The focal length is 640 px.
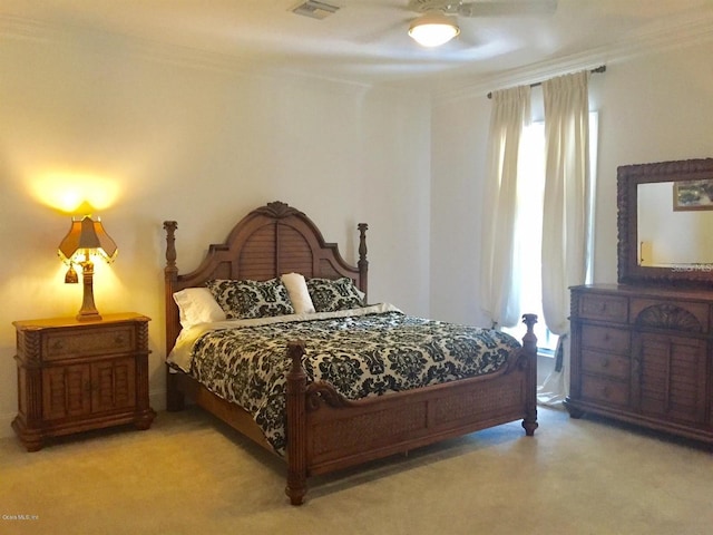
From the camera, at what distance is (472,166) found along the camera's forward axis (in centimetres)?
572

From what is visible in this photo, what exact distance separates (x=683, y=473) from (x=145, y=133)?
4.08 metres

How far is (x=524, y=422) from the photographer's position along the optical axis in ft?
13.4

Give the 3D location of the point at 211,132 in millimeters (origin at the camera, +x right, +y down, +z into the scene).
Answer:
(-1116, -1039, 4875)

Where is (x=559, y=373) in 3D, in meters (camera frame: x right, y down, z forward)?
(1.56, 0.82, 4.87)

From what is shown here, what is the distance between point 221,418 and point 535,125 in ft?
11.0

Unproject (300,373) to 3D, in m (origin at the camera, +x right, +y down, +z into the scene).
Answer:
(-0.27, 0.52, 3.08)

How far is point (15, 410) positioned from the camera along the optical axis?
13.6 feet

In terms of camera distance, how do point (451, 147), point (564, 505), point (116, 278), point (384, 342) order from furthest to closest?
point (451, 147), point (116, 278), point (384, 342), point (564, 505)

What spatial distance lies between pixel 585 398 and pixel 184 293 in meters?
2.91

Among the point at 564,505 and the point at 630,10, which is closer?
the point at 564,505

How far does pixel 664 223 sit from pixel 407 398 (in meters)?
2.26

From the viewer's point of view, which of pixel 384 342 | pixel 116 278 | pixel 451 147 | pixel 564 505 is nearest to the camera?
pixel 564 505

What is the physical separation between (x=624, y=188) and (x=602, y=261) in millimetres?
555

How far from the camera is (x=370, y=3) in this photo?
3.75 metres

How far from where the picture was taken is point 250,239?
16.4 ft

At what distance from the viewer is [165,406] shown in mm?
4691

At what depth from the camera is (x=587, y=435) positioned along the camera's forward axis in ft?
13.4

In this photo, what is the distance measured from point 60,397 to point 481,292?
3.39m

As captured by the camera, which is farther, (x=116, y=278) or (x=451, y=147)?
(x=451, y=147)

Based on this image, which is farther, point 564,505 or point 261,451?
point 261,451

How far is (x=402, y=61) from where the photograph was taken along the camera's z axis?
5.01m

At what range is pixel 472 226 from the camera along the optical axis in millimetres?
5750
